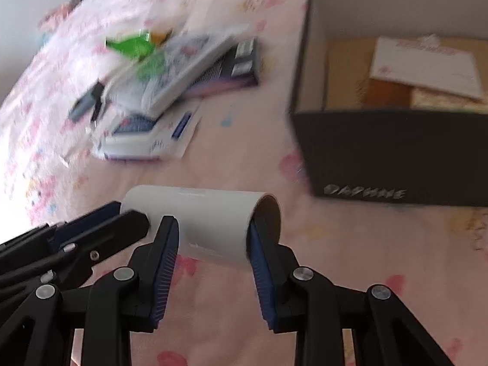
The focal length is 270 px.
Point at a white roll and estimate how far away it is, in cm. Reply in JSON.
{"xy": [214, 220], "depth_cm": 11.7}
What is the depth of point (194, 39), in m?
0.396
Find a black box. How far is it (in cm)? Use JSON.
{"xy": [406, 156], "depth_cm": 13.6}
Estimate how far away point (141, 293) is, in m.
0.071
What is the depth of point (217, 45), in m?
0.347
